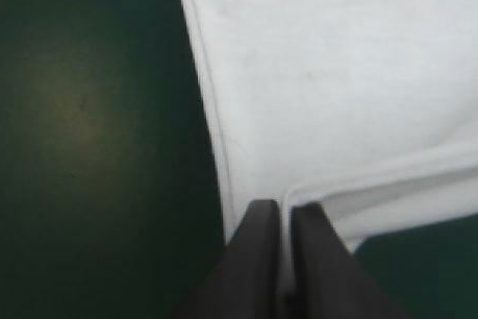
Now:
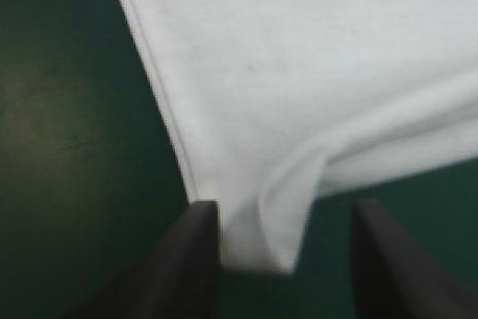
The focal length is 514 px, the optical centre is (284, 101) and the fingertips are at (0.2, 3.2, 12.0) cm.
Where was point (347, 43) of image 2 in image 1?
[413, 58]
